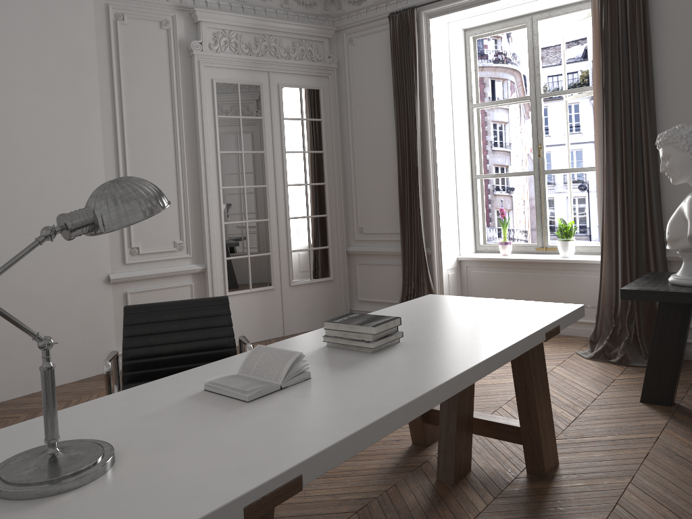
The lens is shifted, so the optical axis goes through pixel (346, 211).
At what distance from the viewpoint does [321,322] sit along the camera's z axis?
20.4ft

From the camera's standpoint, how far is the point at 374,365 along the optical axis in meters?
2.15

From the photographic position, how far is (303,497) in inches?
107

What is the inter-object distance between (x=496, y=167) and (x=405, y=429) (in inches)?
239

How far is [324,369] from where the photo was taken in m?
2.13

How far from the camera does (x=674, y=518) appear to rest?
2.39m

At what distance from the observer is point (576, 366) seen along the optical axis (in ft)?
14.6

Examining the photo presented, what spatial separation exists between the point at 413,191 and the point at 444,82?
3.68 feet

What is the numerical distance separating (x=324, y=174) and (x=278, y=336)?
5.64 feet

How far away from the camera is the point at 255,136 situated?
5802mm

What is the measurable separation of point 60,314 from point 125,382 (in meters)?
2.43

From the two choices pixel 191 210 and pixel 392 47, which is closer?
pixel 191 210

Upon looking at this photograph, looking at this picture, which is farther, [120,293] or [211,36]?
[211,36]

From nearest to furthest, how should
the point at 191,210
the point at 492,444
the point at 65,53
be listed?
1. the point at 492,444
2. the point at 65,53
3. the point at 191,210

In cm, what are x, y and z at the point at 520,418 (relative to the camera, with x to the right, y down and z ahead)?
(81, 96, 278)

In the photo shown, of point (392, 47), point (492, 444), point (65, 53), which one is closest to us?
point (492, 444)

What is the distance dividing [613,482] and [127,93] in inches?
179

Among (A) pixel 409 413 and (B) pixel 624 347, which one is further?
(B) pixel 624 347

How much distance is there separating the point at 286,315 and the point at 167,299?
3.97 ft

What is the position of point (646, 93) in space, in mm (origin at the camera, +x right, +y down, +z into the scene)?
(2251, -880, 4475)

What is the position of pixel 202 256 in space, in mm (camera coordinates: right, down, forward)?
(-1329, 421, 5530)

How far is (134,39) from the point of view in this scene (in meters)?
5.19

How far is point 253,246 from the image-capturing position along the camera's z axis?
19.0 feet
